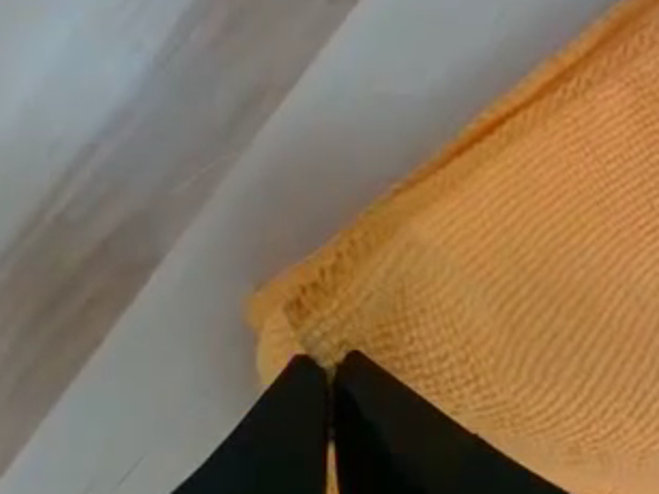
Query: Need depth of the point at (514, 269) from the camera. In cm, please.
Result: Around 14.7 centimetres
Query: Could you estimate how far the point at (44, 263) is from the camera? In cm, please.
Result: Around 14.4 centimetres
Query: Which lies at a shorter distance from the camera: the point at (155, 391) or the point at (275, 404)?
Result: The point at (275, 404)
Query: In this picture, how far from the camera is the point at (533, 301)? In cm, please.
Result: Around 14.7 centimetres
Query: From this vantage point, how far off is the point at (71, 349)? In cm, please.
Result: Around 14.7 centimetres
Query: How far apart, point to point, are the point at (275, 404) and the point at (155, 391)? In cm, please.
Result: Around 7.6 centimetres
